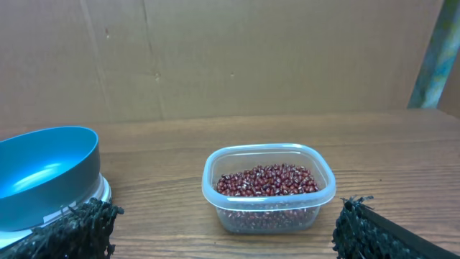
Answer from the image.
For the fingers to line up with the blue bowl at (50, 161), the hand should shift 284 mm left.
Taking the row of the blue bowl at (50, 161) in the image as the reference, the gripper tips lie below it.
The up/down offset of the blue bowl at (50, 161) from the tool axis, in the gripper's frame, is 129 mm down.
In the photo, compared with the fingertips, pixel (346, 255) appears lower.
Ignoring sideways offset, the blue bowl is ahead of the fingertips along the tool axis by 238 mm.
